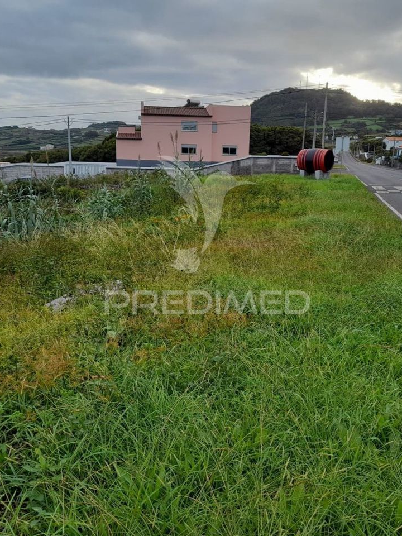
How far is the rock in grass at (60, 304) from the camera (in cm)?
468.8
